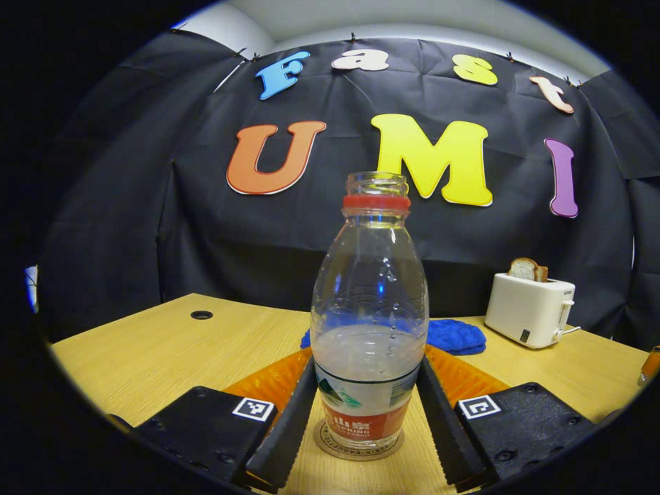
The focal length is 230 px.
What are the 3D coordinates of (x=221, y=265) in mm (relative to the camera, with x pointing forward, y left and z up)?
(572, 304, -54)

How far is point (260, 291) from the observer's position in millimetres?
557

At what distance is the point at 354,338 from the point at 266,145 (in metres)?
0.638

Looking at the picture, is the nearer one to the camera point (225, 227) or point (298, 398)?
point (298, 398)

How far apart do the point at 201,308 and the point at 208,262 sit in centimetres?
17.1

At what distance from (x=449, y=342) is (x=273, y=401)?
34.0 cm

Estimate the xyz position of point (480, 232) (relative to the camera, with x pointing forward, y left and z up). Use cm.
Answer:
(45.9, -36.4, 4.3)

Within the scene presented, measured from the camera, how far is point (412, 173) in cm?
49.4

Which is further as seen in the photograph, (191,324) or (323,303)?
(191,324)

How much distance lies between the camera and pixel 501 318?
14.32 inches

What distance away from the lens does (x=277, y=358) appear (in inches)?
12.16

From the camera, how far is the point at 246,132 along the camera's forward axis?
0.587 m

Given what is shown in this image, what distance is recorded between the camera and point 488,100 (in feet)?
1.464

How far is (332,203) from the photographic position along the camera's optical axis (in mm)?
520

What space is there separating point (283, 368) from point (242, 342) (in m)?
0.293

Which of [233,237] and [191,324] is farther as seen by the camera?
[233,237]

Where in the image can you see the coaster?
[359, 454]

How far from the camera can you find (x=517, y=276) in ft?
1.191

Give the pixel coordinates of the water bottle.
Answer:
[369,329]
